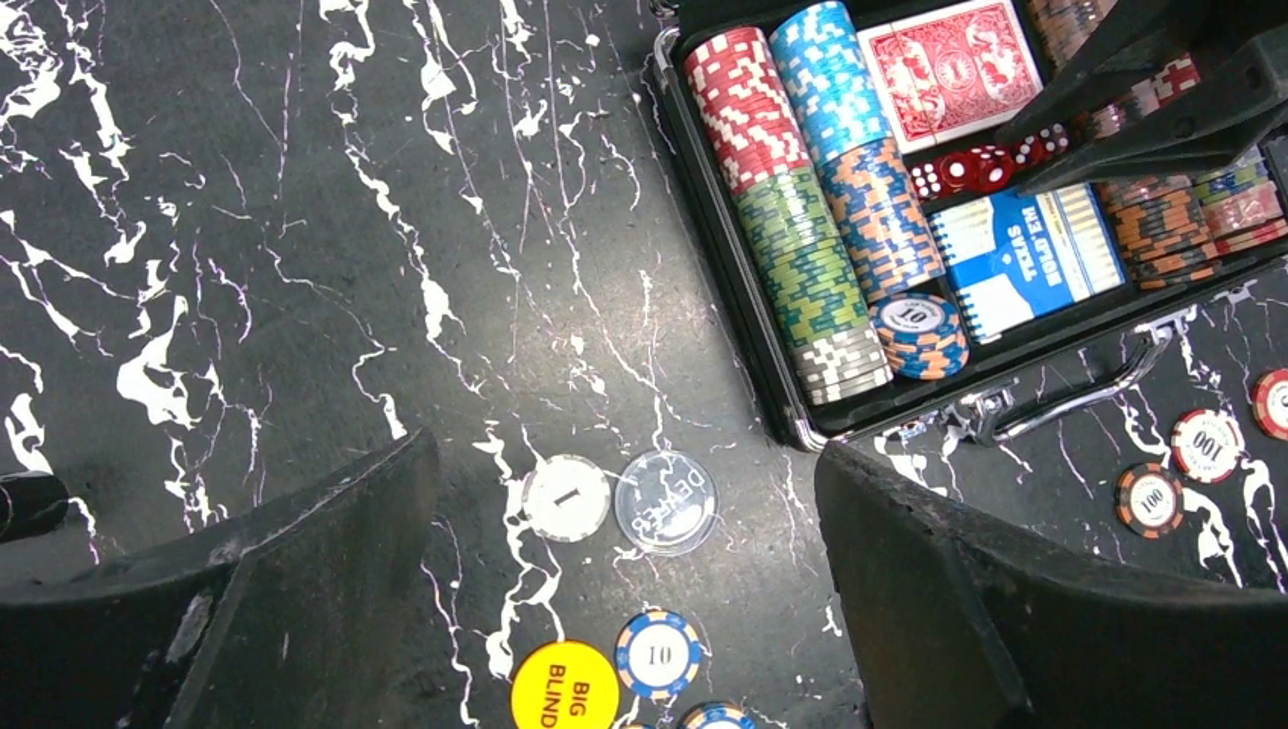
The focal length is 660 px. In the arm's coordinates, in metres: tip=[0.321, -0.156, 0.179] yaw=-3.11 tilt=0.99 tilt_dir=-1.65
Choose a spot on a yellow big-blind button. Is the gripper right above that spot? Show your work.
Yellow big-blind button: at (564, 691)
Where the gripper would land: (570, 443)
Error right in the image ≈ -0.002 m
Error up in the image ≈ -0.112 m
Image right, in the arm's axes = (cos(yaw), sin(yaw)) = (cos(-3.11), sin(-3.11)) = (-1.000, -0.032)
Image up, in the arm's axes = (-sin(yaw), cos(yaw)) = (0.032, -1.000)
Move = error right × image right + error up × image up = -0.002 × (-1.000, -0.032) + (-0.112) × (0.032, -1.000) = (-0.002, 0.112) m
Goal = tip + move = (0.321, -0.156) + (-0.002, 0.112) = (0.319, -0.044) m
Length of the move = √((-0.002)² + 0.112²) = 0.112 m
Lined up (within 0.02 m)? 0.112 ≥ 0.02, so no
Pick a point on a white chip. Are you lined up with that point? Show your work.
White chip: at (565, 497)
Where the gripper would land: (570, 443)
Error right in the image ≈ -0.002 m
Error up in the image ≈ -0.024 m
Image right, in the arm's axes = (cos(yaw), sin(yaw)) = (cos(-3.11), sin(-3.11)) = (-1.000, -0.032)
Image up, in the arm's axes = (-sin(yaw), cos(yaw)) = (0.032, -1.000)
Move = error right × image right + error up × image up = -0.002 × (-1.000, -0.032) + (-0.024) × (0.032, -1.000) = (0.001, 0.024) m
Goal = tip + move = (0.321, -0.156) + (0.001, 0.024) = (0.322, -0.132) m
Length of the move = √(0.001² + 0.024²) = 0.024 m
Lined up (within 0.02 m)? 0.024 ≥ 0.02, so no
